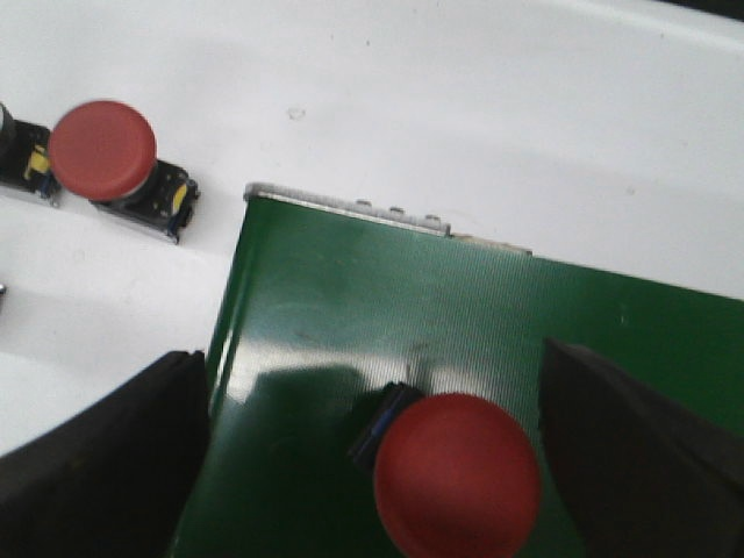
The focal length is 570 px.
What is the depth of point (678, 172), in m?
0.308
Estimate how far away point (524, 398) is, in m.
0.208
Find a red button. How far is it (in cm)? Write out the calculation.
Location: (101, 142)
Edge pixels: (49, 150), (155, 150)
Size in the image = 155 - 49 = 106 px
Actual size ~ 3.8 cm
Distance from the camera = focal length * actual size / size in the image = 570 * 3.8 / 106 = 20.4 cm
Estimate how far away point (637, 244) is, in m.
0.296
